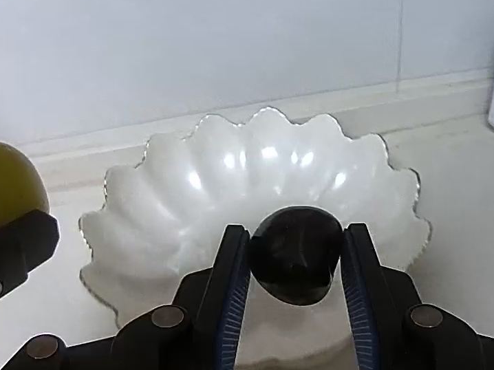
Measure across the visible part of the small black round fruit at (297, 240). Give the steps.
Real span ≈ 2.9 cm
Edge pixels: (279, 301), (308, 206)
Span in pixels = √((308 − 279)² + (301 − 206)²) = 99 px
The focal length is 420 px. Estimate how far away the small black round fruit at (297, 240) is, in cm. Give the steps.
Distance = focal length × real span ÷ span in pixels = 420 × 2.9 ÷ 99 = 12.3 cm
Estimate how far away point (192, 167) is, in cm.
42.6
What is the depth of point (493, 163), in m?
0.460
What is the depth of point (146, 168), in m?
0.397
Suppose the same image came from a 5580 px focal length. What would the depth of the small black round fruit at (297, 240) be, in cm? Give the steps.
Distance = focal length × real span ÷ span in pixels = 5580 × 2.9 ÷ 99 = 163.5 cm
